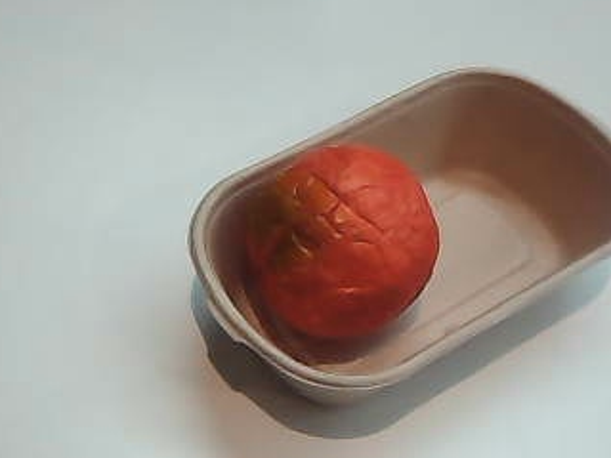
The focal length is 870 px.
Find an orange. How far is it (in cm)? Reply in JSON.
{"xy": [342, 241], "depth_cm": 31.0}
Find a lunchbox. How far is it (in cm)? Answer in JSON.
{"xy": [566, 145], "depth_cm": 38.5}
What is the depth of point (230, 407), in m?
0.348
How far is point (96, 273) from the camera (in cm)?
38.0
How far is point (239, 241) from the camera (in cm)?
36.3
